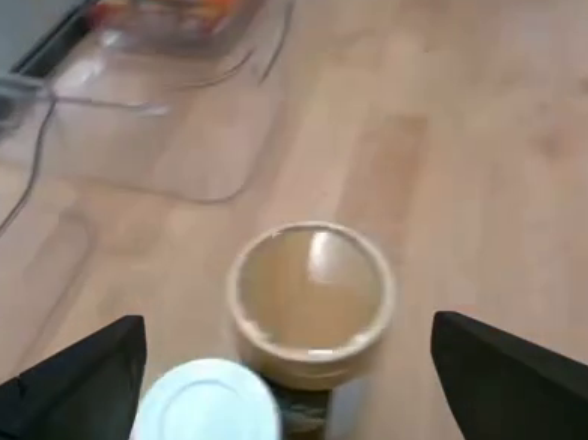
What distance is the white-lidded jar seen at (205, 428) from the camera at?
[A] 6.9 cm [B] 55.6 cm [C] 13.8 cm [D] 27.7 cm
C
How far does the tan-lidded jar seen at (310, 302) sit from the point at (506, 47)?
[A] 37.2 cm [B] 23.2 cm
A
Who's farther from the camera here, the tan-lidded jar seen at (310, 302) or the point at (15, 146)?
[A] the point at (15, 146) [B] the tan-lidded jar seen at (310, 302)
A
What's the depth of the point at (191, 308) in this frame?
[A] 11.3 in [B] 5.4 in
A
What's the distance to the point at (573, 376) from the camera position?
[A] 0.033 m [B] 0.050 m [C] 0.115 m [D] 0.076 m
D
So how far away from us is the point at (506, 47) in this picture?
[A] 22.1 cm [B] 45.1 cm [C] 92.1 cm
B
